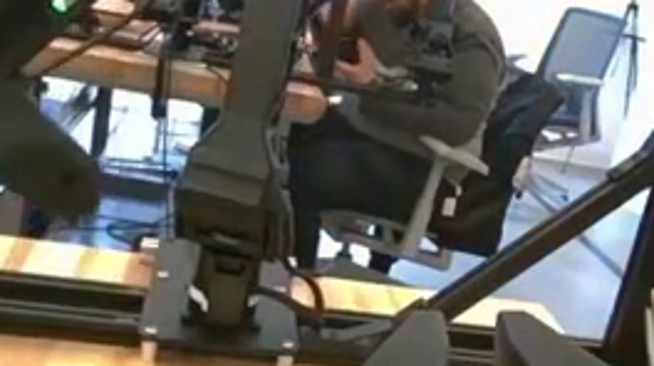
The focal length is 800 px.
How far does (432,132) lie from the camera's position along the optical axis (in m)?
2.217

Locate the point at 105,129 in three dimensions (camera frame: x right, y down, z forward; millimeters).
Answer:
(-779, -187, 2945)

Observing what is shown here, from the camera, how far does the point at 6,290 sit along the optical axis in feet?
2.200

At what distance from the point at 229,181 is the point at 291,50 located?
0.111 metres

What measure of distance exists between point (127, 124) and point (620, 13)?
256.1 cm

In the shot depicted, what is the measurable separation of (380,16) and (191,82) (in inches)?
23.65

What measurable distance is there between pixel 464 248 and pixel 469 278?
1.764 metres

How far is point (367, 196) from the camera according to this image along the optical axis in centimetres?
230.9

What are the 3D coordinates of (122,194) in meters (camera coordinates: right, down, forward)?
(-0.694, 0.041, 2.834)

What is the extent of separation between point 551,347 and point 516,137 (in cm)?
235.7

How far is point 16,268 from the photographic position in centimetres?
73.9

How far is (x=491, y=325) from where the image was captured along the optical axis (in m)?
0.778

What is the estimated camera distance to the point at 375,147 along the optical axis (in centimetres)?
227.3

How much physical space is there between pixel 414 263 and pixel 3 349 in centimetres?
191.1

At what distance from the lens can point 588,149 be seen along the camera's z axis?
428.6cm

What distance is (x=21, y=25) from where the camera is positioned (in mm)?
342

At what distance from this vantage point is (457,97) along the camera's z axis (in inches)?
82.84

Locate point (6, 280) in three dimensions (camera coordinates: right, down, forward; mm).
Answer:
(-261, 81, 679)
